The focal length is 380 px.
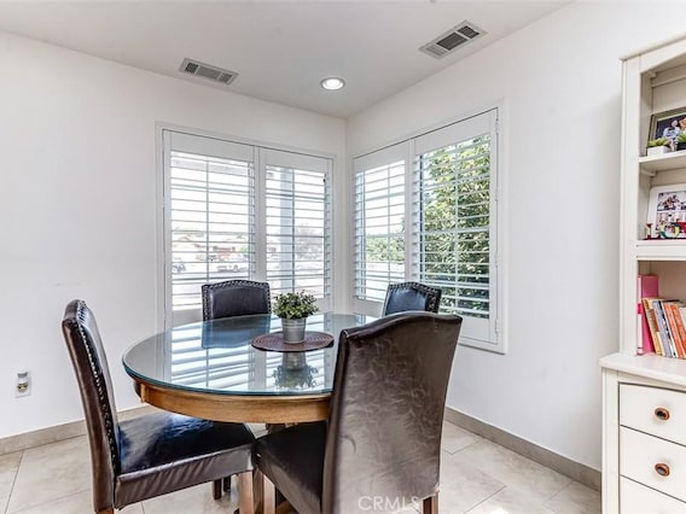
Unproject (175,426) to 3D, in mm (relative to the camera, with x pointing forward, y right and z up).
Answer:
(1609, -718, -727)

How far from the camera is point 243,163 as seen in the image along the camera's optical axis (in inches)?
132

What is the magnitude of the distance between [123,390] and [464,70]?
3418 millimetres

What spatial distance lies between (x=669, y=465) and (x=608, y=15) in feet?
6.91

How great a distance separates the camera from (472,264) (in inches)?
104

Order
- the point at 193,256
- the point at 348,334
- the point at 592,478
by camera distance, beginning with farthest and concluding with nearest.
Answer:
1. the point at 193,256
2. the point at 592,478
3. the point at 348,334

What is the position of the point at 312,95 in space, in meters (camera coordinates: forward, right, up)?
(3.36, -0.28, 1.44)

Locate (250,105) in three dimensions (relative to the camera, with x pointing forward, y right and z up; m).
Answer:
(3.39, -0.83, 1.37)

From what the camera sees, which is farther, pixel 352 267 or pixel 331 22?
pixel 352 267

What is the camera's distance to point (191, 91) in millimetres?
3091

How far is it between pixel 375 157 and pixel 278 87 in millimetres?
1060

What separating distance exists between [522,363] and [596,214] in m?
0.99

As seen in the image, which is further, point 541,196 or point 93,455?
point 541,196

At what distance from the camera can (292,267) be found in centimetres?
364

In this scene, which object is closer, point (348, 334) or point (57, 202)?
point (348, 334)

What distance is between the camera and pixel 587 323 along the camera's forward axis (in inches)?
81.4

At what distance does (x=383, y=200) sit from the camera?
3493 mm

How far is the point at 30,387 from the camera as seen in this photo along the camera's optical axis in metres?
2.46

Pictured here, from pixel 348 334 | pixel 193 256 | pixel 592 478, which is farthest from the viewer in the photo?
pixel 193 256

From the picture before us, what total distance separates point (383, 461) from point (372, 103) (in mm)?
3141

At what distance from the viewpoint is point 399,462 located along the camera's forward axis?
1296mm

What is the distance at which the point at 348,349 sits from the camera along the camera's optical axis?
3.57ft

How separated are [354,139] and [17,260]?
9.63 ft
